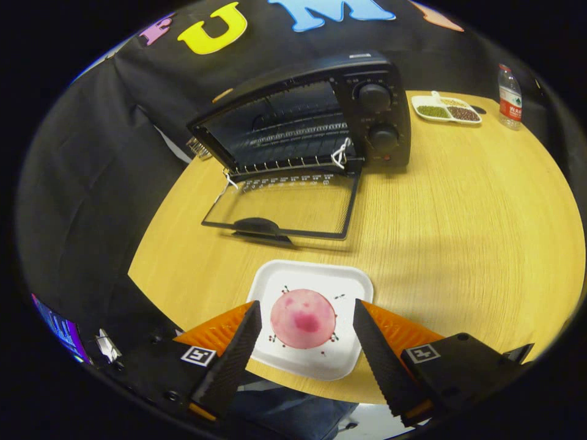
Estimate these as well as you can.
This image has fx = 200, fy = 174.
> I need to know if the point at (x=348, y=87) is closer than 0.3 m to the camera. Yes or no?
Yes
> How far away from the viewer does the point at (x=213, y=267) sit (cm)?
About 30.2 cm
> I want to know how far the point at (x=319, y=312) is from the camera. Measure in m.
About 0.194 m
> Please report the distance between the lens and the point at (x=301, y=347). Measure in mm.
About 178 mm
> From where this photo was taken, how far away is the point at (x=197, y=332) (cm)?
About 8.5 cm
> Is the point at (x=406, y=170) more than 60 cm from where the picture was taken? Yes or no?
No
